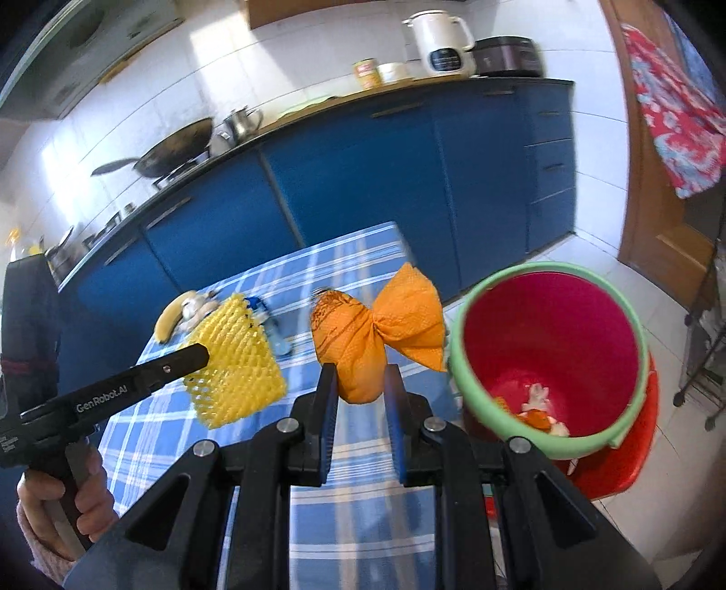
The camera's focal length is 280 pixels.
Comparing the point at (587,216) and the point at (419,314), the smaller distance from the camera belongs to the point at (419,314).
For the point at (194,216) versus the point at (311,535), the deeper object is the point at (194,216).
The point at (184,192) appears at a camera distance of 56.1 centimetres.
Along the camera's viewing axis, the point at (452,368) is 24.6 centimetres out.
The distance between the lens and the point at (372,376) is 11.9 centimetres.
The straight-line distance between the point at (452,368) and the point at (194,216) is 68.6 centimetres.
